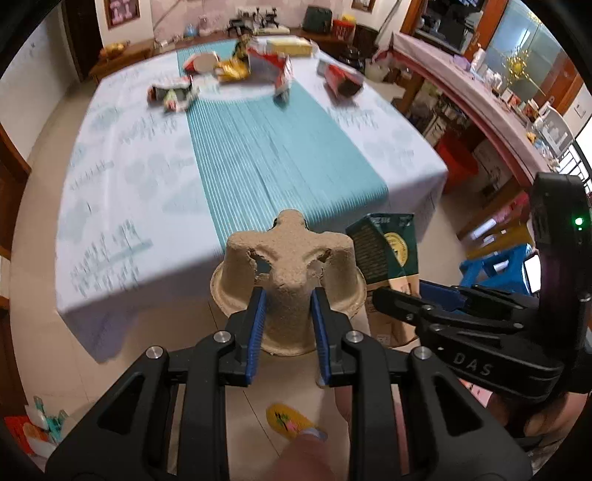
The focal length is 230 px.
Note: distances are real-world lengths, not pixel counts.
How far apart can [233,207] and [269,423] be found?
2.862 feet

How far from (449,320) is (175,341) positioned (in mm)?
921

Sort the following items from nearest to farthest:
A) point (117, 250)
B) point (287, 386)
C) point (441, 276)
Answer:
point (117, 250), point (287, 386), point (441, 276)

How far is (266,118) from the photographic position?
0.34 m

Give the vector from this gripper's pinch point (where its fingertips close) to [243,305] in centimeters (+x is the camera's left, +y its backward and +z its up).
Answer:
(3.1, -1.5, -1.3)

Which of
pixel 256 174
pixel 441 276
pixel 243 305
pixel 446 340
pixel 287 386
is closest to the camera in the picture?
pixel 446 340

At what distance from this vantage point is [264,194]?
0.27 metres

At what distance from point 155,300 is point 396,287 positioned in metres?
0.27

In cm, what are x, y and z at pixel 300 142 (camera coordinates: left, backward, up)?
(-1.6, -32.0, 13.7)

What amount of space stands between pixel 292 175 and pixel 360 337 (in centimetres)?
24.3

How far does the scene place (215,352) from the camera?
0.226 ft

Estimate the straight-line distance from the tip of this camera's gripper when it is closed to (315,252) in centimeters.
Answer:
2.9

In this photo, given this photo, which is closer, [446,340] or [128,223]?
[446,340]

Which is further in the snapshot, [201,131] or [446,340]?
[201,131]

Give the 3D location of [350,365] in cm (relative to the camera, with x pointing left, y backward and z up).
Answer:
(-2.1, -6.7, -4.5)

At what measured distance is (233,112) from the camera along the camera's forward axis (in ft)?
1.09

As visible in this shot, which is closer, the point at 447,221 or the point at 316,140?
the point at 316,140

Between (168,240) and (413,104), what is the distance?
1.82m

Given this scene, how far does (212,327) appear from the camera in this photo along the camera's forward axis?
2.634 ft

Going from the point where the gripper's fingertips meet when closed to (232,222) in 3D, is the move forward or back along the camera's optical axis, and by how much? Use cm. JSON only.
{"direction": "forward", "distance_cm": 11.8}

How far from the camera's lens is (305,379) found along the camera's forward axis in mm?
772

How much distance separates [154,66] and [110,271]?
57.5 cm

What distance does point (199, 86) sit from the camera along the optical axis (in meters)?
0.37

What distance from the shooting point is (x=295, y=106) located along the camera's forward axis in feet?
1.19

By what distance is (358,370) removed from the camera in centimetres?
6.2

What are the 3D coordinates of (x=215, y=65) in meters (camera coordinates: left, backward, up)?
(0.168, -0.384, 0.377)

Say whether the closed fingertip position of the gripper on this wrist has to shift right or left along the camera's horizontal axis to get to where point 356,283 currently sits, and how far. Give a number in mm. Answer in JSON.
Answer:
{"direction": "right", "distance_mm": 45}
